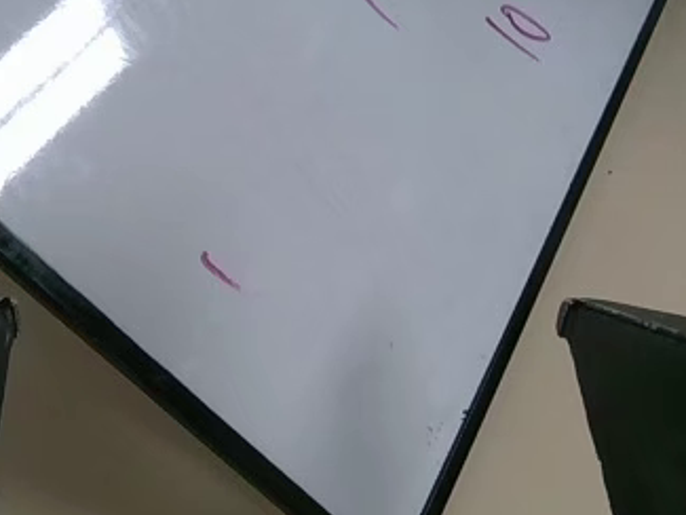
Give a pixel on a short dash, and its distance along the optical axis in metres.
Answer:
(218, 271), 0.164 metres

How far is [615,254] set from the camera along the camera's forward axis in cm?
23.4

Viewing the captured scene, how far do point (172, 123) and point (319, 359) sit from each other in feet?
0.187

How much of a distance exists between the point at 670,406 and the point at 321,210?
106 mm

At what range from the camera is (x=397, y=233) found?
0.636 feet

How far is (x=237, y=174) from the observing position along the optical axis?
173 millimetres

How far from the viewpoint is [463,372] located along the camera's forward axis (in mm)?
193

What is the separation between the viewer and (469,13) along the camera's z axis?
23.2 cm

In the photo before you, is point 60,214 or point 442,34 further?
point 442,34

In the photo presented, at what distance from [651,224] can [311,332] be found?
0.381 feet

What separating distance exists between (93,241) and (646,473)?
0.100m

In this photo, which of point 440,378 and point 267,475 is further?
point 440,378

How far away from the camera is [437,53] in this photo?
220mm

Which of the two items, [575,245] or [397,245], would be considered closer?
[397,245]

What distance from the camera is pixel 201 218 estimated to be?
165 mm

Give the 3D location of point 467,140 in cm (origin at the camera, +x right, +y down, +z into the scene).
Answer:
(3.1, -3.0, 21.6)

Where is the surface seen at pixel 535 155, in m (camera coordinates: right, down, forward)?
(0.050, -0.027, 0.230)

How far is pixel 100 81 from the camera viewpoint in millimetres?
160
